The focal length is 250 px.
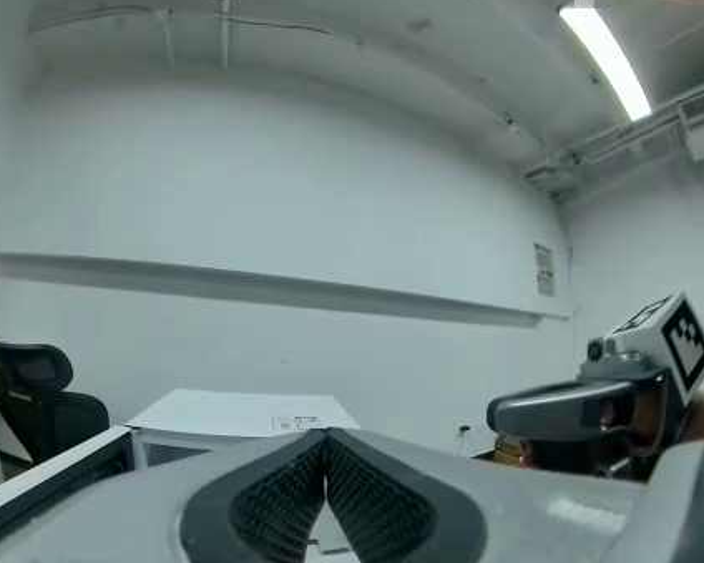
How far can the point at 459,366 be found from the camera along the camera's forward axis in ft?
6.323

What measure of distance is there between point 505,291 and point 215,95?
9.275 feet

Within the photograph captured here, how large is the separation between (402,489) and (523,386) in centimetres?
300.7

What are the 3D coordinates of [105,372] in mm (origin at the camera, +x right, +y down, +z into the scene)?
(-1455, 513, 1025)

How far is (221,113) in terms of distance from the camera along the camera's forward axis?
142.3cm

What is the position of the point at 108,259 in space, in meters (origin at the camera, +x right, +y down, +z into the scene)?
(-1.362, -0.158, 1.058)

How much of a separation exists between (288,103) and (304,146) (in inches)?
16.25

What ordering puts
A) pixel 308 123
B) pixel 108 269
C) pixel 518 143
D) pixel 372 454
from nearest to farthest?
pixel 372 454, pixel 108 269, pixel 308 123, pixel 518 143

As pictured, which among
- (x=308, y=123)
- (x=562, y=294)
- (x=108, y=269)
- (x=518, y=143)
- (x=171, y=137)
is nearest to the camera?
(x=108, y=269)

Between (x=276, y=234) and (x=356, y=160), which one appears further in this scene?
(x=356, y=160)

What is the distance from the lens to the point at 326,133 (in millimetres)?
1685

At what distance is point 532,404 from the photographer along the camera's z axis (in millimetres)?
136

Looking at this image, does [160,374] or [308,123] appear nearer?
[160,374]

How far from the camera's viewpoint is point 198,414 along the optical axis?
403mm

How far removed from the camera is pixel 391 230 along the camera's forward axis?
1737 millimetres

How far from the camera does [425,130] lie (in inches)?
82.48

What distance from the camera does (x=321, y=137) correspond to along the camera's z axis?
1.665 meters

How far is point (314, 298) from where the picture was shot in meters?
1.578

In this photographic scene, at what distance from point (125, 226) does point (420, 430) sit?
2.436 meters

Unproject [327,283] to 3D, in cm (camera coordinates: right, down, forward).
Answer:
(-14.6, 0.9, 151.7)

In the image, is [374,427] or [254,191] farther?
[374,427]

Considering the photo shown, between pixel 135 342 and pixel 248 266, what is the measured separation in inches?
32.71

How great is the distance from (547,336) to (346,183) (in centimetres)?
275.1
